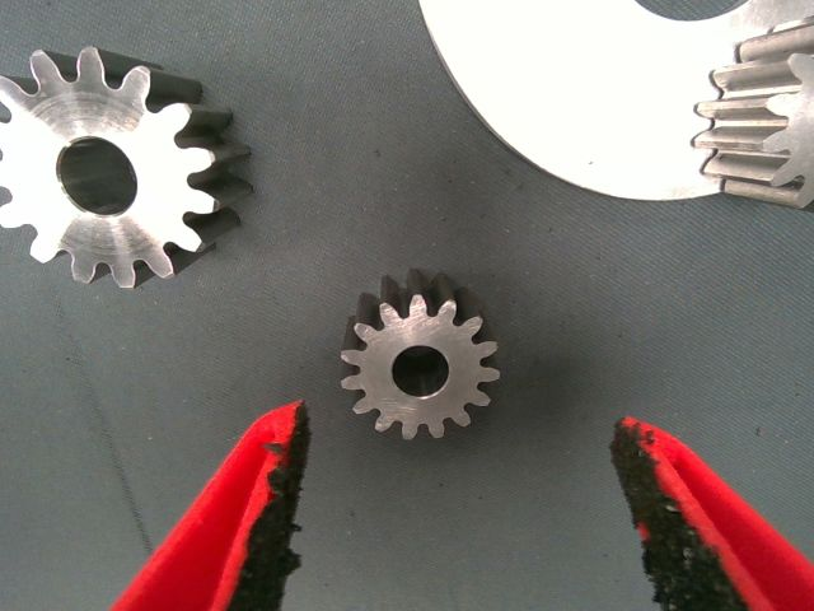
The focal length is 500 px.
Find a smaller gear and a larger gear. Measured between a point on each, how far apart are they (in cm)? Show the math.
Smaller gear: at (420, 369), depth ~ 14.2 cm
Larger gear: at (102, 172), depth ~ 11.4 cm
Gap in the image plane ~ 8.8 cm
Depth gap = 14.2 - 11.4 = 2.8 cm
Straight-line distance = sqrt(gap in the image plane**2 + depth gap**2) = sqrt(8.8**2 + 2.8**2) = 9.2 cm
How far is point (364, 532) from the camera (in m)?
0.184
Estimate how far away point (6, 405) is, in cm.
15.8
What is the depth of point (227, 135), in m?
0.133
